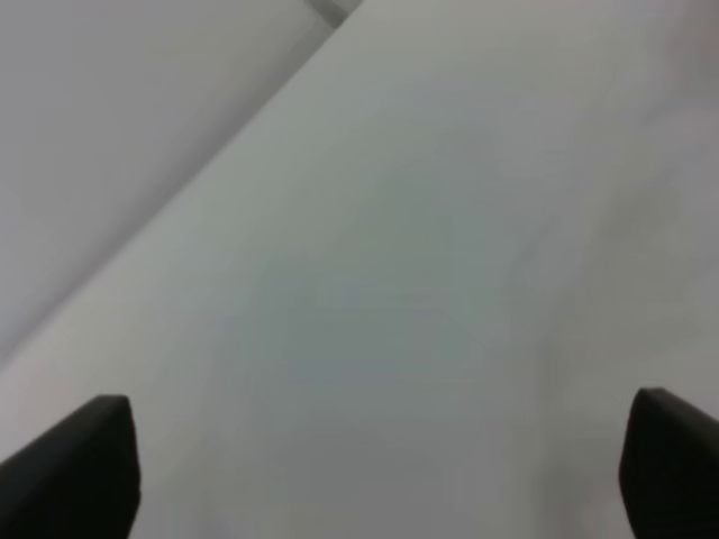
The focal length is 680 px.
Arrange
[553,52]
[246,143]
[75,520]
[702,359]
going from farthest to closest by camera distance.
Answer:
[246,143] → [553,52] → [702,359] → [75,520]

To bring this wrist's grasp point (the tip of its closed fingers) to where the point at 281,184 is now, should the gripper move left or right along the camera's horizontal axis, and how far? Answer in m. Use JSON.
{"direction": "left", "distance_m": 0.047}

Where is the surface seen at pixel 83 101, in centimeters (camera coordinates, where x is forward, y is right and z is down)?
(44.8, -18.4, -11.2)

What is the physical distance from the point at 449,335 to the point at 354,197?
0.311ft

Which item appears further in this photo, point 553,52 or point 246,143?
point 246,143

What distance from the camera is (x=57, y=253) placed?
51.4 cm

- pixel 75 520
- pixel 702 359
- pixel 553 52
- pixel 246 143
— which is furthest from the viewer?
pixel 246 143

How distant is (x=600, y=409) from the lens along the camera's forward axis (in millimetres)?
195

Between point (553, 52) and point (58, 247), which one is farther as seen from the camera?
point (58, 247)

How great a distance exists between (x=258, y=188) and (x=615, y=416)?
23.5 cm

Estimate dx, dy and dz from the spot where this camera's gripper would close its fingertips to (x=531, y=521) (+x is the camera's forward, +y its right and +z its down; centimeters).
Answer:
(7.1, 4.4, 4.0)

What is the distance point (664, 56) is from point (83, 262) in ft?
1.433

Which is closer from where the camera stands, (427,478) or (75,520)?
(75,520)

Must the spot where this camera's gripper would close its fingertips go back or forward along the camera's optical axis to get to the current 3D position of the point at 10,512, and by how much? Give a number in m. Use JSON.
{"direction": "back", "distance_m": 0.038}

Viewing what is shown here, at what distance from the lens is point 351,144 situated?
325 millimetres

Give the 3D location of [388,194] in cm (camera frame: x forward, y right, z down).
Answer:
(29.2, 1.0, -3.4)

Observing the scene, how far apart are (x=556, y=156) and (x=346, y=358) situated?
0.360ft

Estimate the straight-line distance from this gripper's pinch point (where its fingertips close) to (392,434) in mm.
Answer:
119

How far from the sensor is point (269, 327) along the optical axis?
31.4 cm

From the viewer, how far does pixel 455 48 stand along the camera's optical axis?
0.302 meters

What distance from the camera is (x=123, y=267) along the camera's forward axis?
448mm

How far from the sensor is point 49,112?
447 mm

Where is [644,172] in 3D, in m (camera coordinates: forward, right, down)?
(0.215, 0.087, -0.032)

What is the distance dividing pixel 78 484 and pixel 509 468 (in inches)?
5.42

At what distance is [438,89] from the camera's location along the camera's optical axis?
0.298 m

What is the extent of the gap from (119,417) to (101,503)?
14 millimetres

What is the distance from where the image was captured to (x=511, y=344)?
222 mm
